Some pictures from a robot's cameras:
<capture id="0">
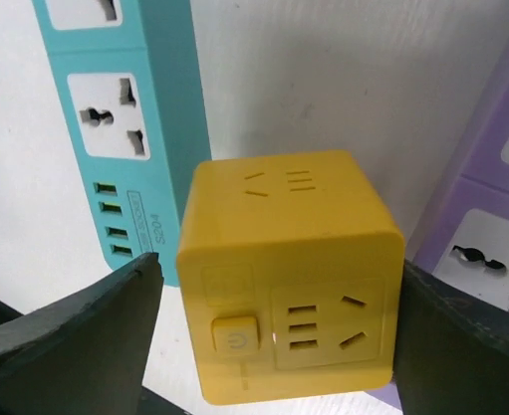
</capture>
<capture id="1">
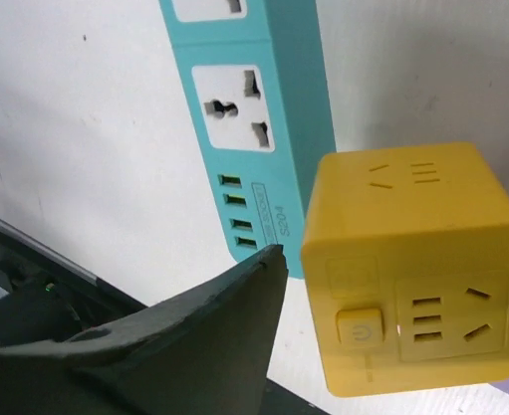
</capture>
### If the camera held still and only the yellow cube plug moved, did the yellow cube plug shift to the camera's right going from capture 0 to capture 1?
Yes

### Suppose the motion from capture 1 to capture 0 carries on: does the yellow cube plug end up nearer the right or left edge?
Left

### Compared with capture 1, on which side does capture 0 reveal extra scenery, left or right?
Right

